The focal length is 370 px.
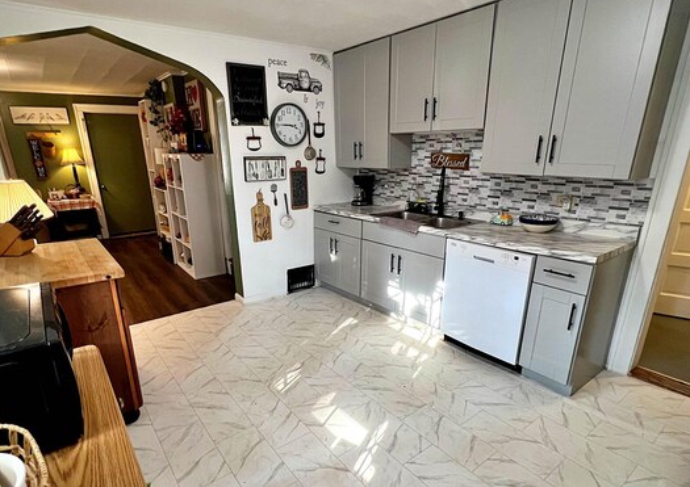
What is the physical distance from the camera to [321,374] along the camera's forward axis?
2460 millimetres

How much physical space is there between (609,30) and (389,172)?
2.19 m

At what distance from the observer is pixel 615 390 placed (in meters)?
2.18

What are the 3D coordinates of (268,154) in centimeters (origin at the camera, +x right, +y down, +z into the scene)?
(-69, -82, 354)

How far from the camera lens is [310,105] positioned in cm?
369

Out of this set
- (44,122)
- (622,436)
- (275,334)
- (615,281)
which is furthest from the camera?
(44,122)

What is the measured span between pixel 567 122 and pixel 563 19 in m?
0.57

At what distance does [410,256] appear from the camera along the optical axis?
117 inches

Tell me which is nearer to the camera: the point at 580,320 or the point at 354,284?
the point at 580,320

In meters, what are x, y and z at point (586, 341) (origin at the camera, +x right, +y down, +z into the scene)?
(1.46, 0.60, 2.10)

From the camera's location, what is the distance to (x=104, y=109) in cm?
639

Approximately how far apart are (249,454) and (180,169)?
3.20m

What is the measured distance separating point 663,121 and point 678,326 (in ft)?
6.53

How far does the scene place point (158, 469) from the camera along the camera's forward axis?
1.76 m

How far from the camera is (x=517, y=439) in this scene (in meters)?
1.84

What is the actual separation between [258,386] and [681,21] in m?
3.15

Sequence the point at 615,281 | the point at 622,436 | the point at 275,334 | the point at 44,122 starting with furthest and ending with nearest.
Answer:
1. the point at 44,122
2. the point at 275,334
3. the point at 615,281
4. the point at 622,436

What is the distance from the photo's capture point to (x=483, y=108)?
2.56 meters

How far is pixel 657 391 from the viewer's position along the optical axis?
215cm

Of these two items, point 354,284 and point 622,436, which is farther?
point 354,284

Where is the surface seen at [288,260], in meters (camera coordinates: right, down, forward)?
(-0.56, 0.18, 3.85)

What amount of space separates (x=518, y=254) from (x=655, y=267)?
2.80ft

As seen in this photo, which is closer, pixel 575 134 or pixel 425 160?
pixel 575 134
